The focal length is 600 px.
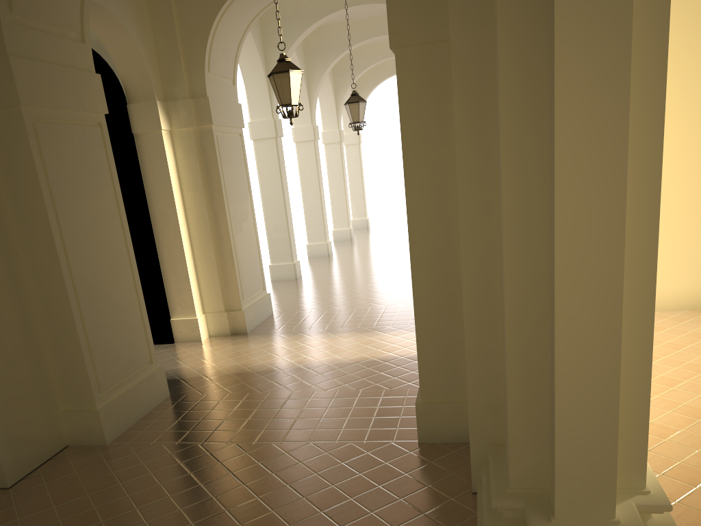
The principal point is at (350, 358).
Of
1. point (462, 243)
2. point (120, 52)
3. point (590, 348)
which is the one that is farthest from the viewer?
point (120, 52)

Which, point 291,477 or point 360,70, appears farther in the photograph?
point 360,70

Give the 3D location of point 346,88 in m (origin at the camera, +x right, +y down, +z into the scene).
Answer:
(-0.13, -9.62, 21.37)

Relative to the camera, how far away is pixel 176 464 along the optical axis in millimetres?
6114

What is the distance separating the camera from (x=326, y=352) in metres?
9.27

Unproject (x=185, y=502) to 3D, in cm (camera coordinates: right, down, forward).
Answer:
(-147, 128, 535)

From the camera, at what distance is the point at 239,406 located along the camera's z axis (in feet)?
24.5

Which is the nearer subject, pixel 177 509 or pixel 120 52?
pixel 177 509

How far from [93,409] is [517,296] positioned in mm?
5002

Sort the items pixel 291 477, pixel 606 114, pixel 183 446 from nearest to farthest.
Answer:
pixel 606 114, pixel 291 477, pixel 183 446

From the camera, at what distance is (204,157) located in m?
10.1

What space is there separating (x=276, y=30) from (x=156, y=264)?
7348 millimetres

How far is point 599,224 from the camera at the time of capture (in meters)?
3.12

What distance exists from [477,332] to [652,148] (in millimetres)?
1736

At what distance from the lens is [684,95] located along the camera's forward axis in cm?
849

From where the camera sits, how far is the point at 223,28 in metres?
9.76

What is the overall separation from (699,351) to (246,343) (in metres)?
6.75

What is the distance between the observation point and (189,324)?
10647mm

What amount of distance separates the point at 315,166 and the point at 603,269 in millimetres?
16585

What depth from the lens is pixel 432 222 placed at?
17.5 ft

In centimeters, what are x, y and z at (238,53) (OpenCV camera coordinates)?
(-200, -545, 1071)

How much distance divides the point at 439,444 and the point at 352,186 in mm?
21897

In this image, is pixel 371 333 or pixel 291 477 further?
pixel 371 333
